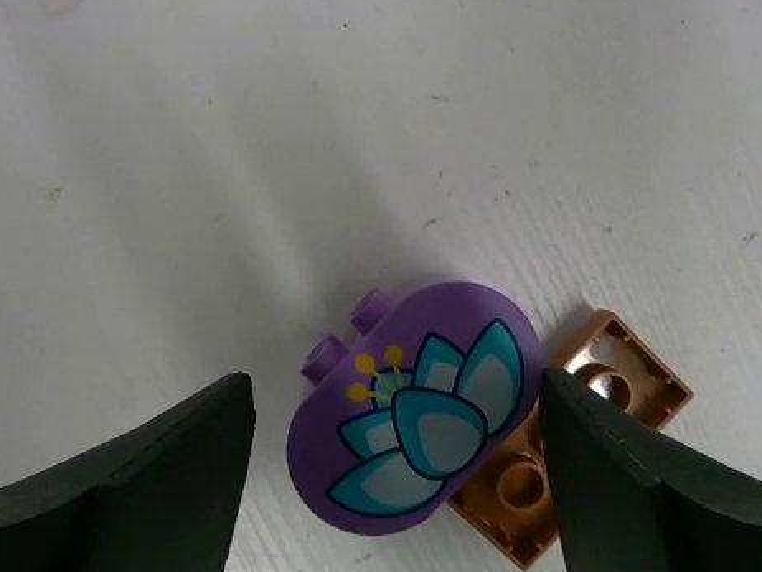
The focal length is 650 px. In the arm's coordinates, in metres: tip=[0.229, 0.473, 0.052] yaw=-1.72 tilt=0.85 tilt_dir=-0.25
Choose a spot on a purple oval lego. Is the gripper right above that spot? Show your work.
Purple oval lego: pixel (413, 403)
Going straight down, the gripper lands at: (396, 383)
Gap right in the picture ≈ 0.003 m
Gap up in the picture ≈ -0.003 m
Picture right, in the arm's axes = (cos(yaw), sin(yaw)) = (cos(-1.72), sin(-1.72)) = (-0.149, -0.989)
Picture up, in the arm's axes = (-sin(yaw), cos(yaw)) = (0.989, -0.149)
Move = gap right × picture right + gap up × picture up = 0.003 × (-0.149, -0.989) + (-0.003) × (0.989, -0.149) = (-0.003, -0.003) m
Goal = tip + move = (0.229, 0.473) + (-0.003, -0.003) = (0.226, 0.470) m
Distance to move = √((-0.003)² + (-0.003)²) = 0.004 m
Lined up (within 0.02 m)? 0.004 < 0.02, so yes
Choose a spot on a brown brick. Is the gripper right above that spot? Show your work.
Brown brick: pixel (622, 373)
Going straight down, the gripper lands at: (396, 383)
Gap right in the picture ≈ 0.060 m
Gap up in the picture ≈ -0.001 m
Picture right, in the arm's axes = (cos(yaw), sin(yaw)) = (cos(-1.72), sin(-1.72)) = (-0.149, -0.989)
Picture up, in the arm's axes = (-sin(yaw), cos(yaw)) = (0.989, -0.149)
Move = gap right × picture right + gap up × picture up = 0.060 × (-0.149, -0.989) + (-0.001) × (0.989, -0.149) = (-0.010, -0.059) m
Goal = tip + move = (0.229, 0.473) + (-0.010, -0.059) = (0.219, 0.414) m
Distance to move = √((-0.010)² + (-0.059)²) = 0.060 m
Lined up (within 0.02 m)? 0.060 ≥ 0.02, so no
